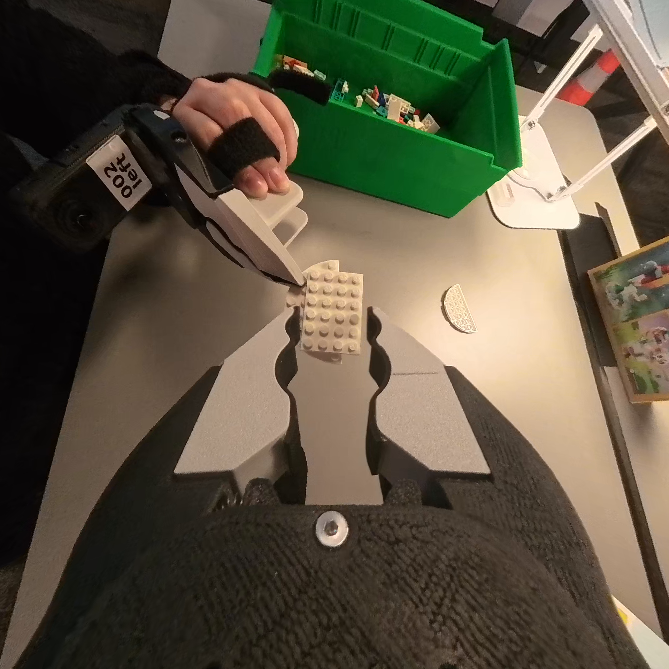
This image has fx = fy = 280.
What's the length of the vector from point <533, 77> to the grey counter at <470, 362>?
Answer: Approximately 210.9cm.
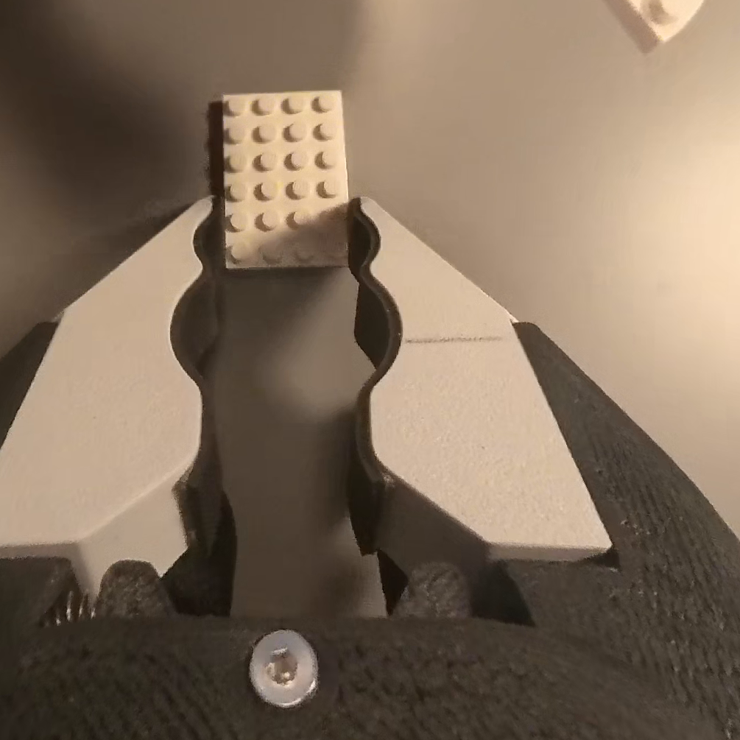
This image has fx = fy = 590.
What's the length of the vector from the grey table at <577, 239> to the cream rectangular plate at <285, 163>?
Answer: Approximately 7.9cm.
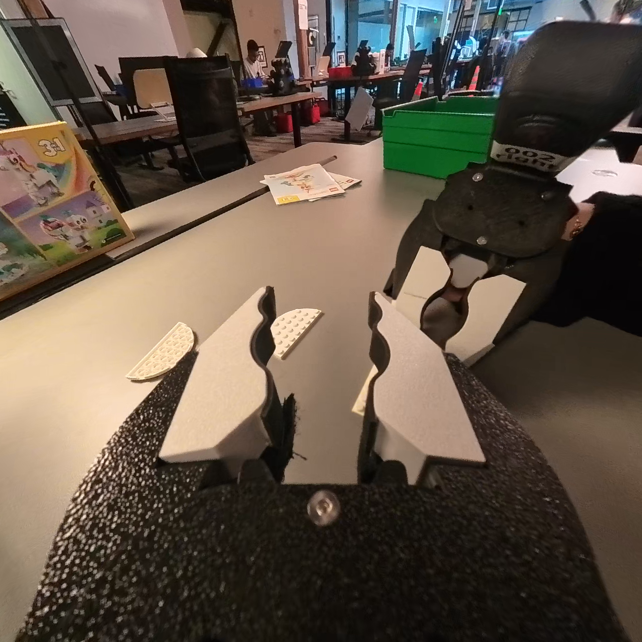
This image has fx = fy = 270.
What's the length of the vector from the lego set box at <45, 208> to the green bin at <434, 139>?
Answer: Approximately 58.1cm.
